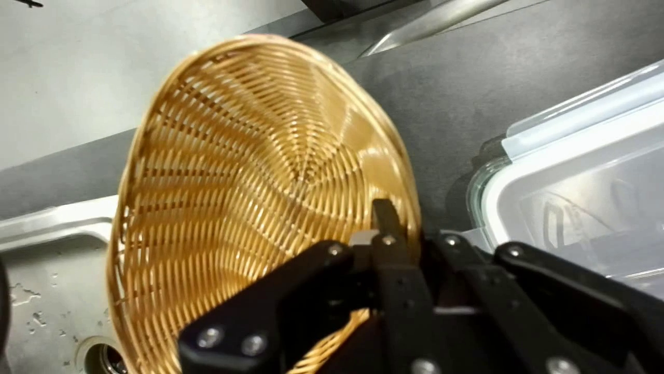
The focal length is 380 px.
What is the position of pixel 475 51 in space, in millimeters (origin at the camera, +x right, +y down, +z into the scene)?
(110, -105, 294)

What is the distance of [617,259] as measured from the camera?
23.7 cm

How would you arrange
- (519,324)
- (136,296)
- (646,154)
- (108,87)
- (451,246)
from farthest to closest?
(108,87), (646,154), (136,296), (451,246), (519,324)

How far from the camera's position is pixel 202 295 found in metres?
0.224

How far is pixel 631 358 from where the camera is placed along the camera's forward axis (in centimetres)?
9.2

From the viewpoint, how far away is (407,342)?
0.075 metres

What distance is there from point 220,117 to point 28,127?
1271mm

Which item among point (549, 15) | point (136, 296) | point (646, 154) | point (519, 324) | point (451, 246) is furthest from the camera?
point (549, 15)

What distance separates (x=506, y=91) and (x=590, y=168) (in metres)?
0.090

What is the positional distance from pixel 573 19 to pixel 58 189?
0.513 metres

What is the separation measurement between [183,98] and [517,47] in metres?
0.242

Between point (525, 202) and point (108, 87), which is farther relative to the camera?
point (108, 87)

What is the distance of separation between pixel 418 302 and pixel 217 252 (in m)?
0.172

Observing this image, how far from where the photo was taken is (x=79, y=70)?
106.2 centimetres

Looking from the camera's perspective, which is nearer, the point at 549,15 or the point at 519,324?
the point at 519,324

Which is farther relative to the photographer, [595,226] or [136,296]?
[595,226]

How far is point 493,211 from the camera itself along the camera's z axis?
25.2cm

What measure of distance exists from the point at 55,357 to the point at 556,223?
0.777 meters

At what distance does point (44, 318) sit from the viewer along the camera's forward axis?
636 mm

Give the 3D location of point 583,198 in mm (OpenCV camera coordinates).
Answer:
(157, 7, 238)

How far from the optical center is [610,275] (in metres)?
0.239

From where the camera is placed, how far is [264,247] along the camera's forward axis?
235 mm

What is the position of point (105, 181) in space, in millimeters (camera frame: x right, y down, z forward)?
(-241, -6, 403)
